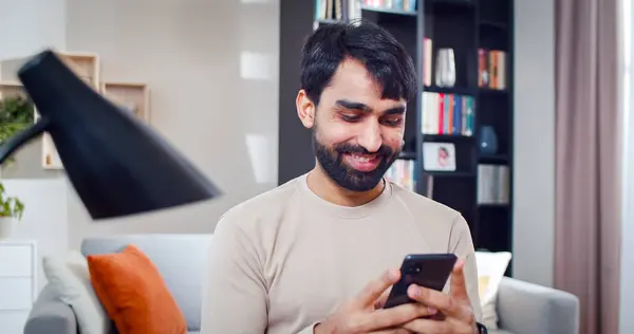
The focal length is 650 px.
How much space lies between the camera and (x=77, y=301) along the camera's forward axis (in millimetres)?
2184

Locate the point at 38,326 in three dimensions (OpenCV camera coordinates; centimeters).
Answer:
(-86, 49, 201)

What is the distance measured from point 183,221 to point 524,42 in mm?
2284

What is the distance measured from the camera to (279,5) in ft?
12.2

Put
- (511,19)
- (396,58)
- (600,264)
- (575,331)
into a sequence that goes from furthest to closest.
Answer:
(511,19) > (600,264) > (575,331) > (396,58)

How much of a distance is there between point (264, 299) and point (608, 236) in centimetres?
256

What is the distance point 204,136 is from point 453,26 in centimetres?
167

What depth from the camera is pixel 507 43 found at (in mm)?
4059

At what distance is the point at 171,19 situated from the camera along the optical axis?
140 inches

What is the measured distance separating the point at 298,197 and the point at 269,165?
2.47m

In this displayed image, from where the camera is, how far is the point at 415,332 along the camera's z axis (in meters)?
1.05

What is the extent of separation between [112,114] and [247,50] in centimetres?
329

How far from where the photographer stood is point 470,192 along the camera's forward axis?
13.0ft

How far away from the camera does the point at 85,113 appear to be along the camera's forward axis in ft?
1.43

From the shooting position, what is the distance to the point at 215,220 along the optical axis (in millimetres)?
3625

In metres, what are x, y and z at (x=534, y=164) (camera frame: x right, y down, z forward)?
(1.28, -0.02, 3.87)

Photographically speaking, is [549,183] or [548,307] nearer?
[548,307]

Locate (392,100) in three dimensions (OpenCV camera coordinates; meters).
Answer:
(0.14, -0.12, 1.17)

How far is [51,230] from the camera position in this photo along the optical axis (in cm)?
345

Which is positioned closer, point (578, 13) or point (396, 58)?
point (396, 58)

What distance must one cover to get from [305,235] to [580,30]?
277 cm

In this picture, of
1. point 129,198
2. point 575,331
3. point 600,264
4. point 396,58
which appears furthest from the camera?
point 600,264

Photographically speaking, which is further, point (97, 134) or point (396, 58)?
point (396, 58)
